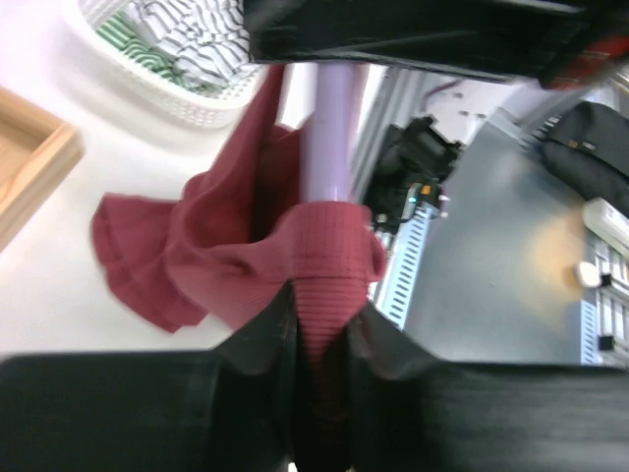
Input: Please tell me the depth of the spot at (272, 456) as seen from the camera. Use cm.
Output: Around 7.1 cm.
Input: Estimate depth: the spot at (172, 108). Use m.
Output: Around 0.487 m.
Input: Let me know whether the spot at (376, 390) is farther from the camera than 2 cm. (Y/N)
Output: Y.
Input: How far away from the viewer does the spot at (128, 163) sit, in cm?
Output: Around 46.8 cm.
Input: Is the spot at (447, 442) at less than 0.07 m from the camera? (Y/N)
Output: Y.
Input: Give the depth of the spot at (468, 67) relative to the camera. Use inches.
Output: Around 4.2 in.
